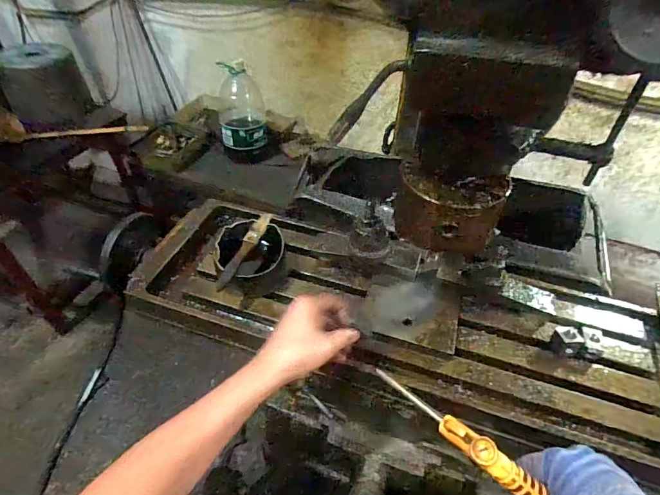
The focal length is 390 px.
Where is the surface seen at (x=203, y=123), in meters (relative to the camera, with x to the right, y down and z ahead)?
(-0.564, -0.553, 1.751)

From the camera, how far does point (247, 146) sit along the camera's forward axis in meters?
1.485

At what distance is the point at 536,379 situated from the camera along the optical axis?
0.506m

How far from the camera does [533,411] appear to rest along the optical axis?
47.9cm

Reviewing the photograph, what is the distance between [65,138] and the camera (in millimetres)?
1384

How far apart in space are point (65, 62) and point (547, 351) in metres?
1.654

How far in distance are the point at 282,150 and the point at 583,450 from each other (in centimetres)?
146.8

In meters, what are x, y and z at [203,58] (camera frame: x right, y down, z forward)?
(-0.648, -0.972, 2.013)

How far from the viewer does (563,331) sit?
0.511m

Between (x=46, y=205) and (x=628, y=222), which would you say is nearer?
(x=46, y=205)

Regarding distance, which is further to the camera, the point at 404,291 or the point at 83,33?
the point at 83,33

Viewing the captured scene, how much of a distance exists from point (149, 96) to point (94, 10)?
43.1 cm

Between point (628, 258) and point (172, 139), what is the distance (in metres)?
2.025

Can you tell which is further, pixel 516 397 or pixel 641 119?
pixel 641 119

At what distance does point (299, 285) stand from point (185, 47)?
5.978ft

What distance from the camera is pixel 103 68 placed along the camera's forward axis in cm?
188.3

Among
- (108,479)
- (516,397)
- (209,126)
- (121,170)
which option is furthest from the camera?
(209,126)

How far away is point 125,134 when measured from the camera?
1559 mm

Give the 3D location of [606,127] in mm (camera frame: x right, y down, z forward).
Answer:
(984, -426, 1395)

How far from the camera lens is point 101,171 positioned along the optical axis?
5.082 feet

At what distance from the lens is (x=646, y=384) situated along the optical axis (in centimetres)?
49.3

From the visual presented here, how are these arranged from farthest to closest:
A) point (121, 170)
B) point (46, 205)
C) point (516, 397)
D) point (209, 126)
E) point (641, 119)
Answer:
1. point (209, 126)
2. point (121, 170)
3. point (641, 119)
4. point (46, 205)
5. point (516, 397)

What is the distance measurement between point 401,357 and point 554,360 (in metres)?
0.196
